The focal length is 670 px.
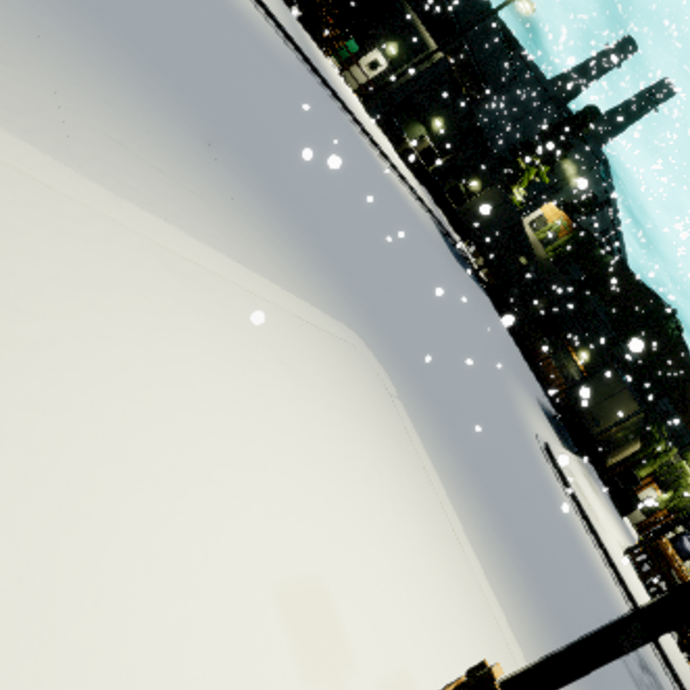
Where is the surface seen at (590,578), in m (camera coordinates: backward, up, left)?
(-17.87, -6.27, -6.71)

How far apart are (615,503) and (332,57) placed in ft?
93.3

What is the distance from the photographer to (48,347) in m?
4.15

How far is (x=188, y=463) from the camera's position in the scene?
15.4ft

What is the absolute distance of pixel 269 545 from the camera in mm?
5010

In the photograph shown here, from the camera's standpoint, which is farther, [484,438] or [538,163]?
[538,163]

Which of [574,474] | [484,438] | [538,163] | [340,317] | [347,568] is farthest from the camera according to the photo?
[538,163]

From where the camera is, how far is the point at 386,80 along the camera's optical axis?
34.1 meters

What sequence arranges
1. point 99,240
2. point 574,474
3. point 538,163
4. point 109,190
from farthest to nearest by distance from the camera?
point 538,163
point 574,474
point 109,190
point 99,240

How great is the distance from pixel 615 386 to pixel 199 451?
2963 cm

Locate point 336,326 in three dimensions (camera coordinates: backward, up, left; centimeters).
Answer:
(-919, 28, 6)

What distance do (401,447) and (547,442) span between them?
664 inches

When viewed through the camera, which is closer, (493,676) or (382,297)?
(493,676)

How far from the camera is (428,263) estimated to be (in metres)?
24.5

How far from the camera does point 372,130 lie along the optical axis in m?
31.5

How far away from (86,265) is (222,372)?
4.63 feet

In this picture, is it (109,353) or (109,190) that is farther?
(109,190)

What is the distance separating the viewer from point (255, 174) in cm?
1093

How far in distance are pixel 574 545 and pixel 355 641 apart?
15.0 m

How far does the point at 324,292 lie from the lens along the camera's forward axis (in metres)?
10.7

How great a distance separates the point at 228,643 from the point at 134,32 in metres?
8.49

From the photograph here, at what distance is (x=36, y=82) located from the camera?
6.33 m

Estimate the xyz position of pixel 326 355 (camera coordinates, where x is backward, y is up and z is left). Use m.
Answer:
(-8.27, -0.11, 0.18)
